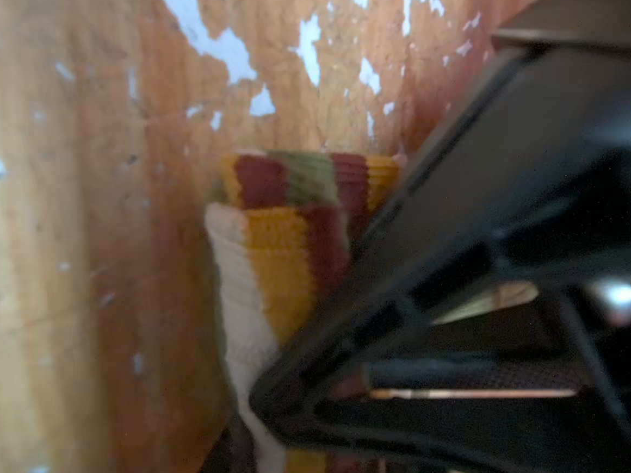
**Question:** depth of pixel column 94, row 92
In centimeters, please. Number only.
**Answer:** 6.1

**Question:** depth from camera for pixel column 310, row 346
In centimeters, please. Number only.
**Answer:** 6.4

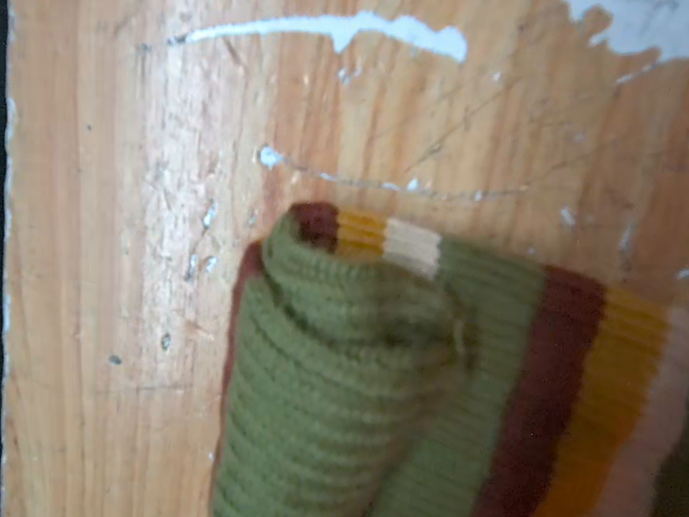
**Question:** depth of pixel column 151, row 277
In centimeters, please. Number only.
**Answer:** 9.4

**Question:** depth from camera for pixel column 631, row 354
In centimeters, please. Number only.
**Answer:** 8.8

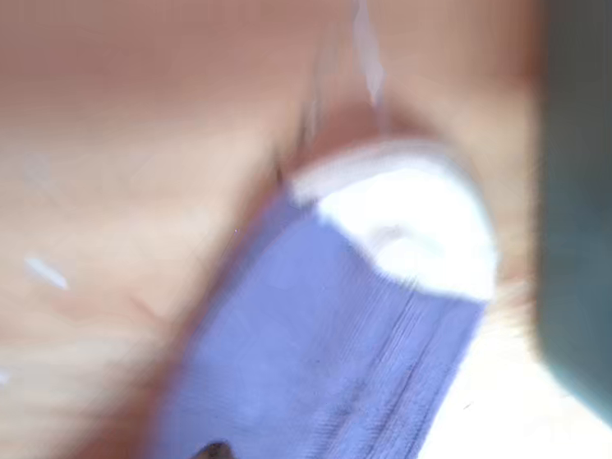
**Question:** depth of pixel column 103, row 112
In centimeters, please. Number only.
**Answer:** 20.8

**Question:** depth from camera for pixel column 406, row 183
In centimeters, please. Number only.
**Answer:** 20.9

